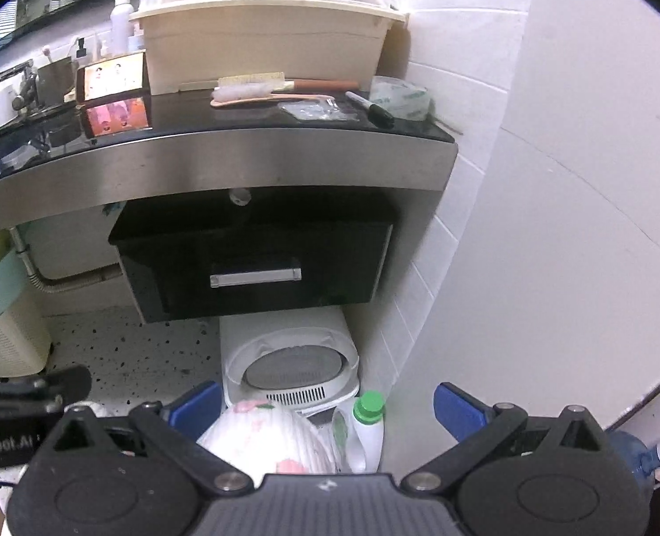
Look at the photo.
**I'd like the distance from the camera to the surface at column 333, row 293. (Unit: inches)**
I'd estimate 24.8 inches.

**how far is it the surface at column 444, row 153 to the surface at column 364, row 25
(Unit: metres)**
0.263 metres or so.

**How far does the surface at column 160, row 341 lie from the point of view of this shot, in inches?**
Around 39.4 inches.

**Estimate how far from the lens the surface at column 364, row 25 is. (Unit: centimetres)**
Its depth is about 42.6 centimetres.

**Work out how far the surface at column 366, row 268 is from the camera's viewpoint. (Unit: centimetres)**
Close to 60.8 centimetres.

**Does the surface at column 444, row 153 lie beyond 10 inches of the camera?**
yes

